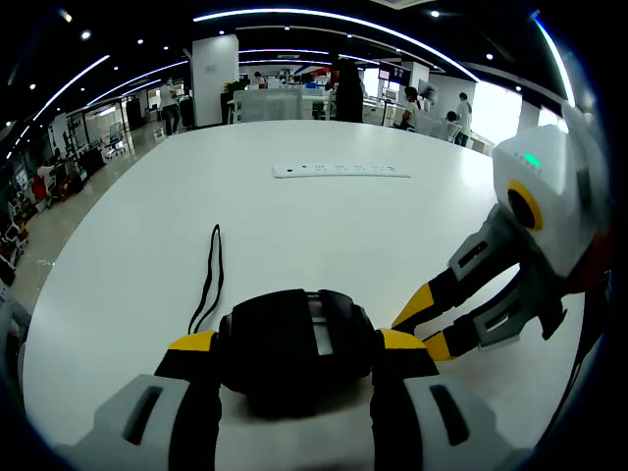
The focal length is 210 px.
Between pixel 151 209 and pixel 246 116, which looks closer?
pixel 151 209

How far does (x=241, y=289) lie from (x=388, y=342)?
0.137 m

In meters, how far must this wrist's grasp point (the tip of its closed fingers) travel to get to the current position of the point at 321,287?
0.074

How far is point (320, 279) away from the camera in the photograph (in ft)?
0.642

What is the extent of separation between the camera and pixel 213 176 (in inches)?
14.01

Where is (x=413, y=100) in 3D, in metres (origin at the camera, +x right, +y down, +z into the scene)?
(1.593, -2.016, 2.223)

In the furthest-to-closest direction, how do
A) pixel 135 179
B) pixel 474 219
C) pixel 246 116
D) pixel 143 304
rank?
pixel 246 116, pixel 135 179, pixel 474 219, pixel 143 304

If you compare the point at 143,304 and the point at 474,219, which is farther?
the point at 474,219

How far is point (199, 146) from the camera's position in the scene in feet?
1.687

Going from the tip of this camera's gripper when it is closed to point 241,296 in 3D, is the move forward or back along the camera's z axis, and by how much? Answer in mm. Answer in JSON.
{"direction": "forward", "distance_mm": 60}

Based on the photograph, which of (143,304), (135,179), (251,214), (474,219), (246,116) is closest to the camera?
(143,304)

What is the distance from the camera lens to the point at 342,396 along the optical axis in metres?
0.115

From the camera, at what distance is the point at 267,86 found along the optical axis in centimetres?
415.0

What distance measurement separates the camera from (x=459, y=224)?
28.4cm

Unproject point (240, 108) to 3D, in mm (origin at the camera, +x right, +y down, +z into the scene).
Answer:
(-454, -927, 1220)

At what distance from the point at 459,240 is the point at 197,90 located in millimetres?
5642

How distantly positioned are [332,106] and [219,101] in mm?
3075

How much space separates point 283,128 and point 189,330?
2.342 ft

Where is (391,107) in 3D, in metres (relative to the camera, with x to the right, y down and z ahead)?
(1.438, -2.180, 2.731)

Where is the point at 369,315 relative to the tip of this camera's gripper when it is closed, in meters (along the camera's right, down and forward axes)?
(0.053, 0.009, 0.052)

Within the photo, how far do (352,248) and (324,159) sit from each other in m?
0.273

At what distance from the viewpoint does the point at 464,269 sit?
0.116m

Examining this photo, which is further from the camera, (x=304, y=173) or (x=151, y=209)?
(x=304, y=173)

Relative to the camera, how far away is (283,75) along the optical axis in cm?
446.9

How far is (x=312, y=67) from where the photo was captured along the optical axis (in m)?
4.414

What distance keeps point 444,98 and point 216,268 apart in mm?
6168

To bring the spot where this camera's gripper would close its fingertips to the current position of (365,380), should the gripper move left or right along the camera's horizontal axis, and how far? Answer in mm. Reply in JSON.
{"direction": "right", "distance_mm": 42}
